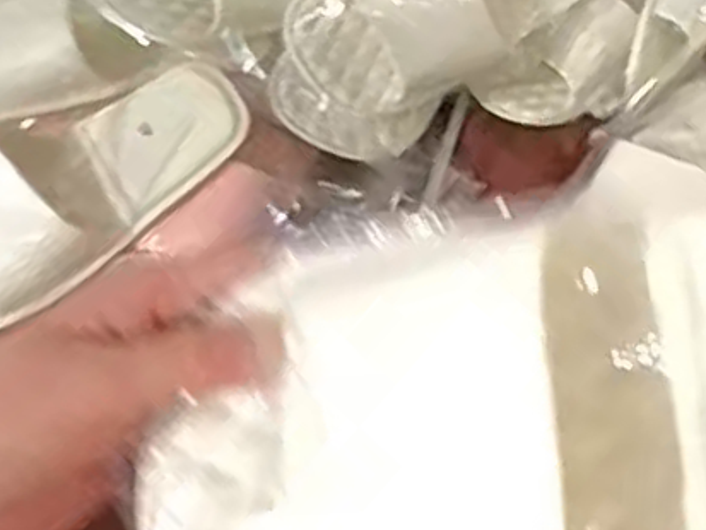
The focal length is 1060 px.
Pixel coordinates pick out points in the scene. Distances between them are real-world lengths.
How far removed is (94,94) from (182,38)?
66mm

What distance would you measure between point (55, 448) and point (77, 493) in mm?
23

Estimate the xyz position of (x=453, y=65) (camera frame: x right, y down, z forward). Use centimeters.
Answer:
(6.5, -12.9, 68.1)

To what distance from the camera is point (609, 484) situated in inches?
11.80

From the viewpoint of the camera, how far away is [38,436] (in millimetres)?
315

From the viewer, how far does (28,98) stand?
0.704 meters

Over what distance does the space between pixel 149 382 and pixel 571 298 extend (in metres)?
0.125

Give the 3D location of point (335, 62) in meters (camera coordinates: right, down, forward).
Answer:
(-0.011, -0.130, 0.682)

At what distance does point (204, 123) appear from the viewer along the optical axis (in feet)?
2.284

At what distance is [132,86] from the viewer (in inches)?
28.08

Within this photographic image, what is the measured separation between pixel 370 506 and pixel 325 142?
439mm

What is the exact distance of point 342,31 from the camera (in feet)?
2.235

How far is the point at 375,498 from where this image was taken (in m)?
0.296

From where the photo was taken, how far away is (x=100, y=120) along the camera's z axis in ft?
2.325

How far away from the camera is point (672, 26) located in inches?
26.50

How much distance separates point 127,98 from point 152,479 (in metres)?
0.426

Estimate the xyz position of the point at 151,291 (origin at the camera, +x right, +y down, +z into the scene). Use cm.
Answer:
(-6.0, 0.7, 33.5)
